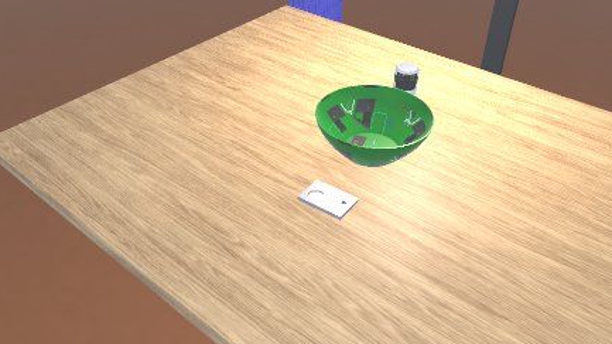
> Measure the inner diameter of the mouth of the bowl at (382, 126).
24 cm
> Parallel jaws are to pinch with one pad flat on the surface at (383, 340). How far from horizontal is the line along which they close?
90 degrees
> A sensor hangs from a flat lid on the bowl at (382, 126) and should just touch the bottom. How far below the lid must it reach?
9 cm
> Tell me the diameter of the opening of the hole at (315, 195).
3 cm
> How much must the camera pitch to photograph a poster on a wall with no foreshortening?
38 degrees
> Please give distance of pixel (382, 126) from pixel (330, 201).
28 cm
